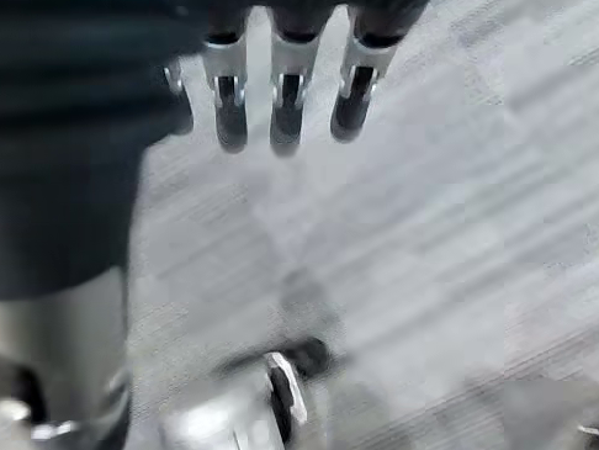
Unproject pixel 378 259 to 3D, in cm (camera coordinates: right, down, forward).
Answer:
(12.6, 5.5, 62.0)

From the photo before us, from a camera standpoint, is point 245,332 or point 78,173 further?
point 245,332

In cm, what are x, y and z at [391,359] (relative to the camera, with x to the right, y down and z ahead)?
(14.5, 21.5, 62.2)

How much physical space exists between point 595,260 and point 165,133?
73.0cm

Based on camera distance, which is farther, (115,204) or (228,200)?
(228,200)

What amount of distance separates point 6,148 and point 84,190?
0.73 inches

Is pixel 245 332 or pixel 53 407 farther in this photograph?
pixel 245 332

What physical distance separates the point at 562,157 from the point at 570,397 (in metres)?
0.370

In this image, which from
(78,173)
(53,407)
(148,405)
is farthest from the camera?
(148,405)

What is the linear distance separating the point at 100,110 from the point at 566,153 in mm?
726

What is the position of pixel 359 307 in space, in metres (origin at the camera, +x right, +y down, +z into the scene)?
(0.095, 0.133, 0.618)

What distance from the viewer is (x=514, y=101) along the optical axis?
63.2 cm

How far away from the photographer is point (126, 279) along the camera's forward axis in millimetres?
113

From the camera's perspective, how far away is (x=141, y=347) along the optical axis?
0.614 m

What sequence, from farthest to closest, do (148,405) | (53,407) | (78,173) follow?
1. (148,405)
2. (53,407)
3. (78,173)

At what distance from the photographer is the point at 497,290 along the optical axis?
62.1 cm

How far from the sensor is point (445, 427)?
611 millimetres

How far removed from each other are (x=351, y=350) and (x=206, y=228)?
310 millimetres

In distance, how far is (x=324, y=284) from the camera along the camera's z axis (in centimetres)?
61.8

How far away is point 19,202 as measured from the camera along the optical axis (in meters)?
0.077

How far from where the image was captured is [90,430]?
137 millimetres

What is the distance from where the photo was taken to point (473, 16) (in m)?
0.635
